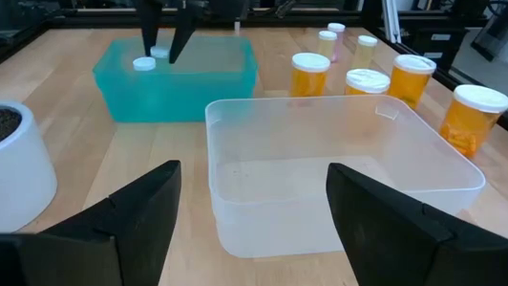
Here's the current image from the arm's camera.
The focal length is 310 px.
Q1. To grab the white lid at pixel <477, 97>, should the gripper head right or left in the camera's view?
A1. Right.

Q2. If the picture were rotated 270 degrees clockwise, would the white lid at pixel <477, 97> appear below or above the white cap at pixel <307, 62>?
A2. Above.

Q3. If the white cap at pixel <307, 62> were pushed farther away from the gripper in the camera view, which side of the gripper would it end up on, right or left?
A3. Right.

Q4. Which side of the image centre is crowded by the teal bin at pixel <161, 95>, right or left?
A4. Left.

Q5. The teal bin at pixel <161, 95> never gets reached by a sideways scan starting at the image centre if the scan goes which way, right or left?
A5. Right.

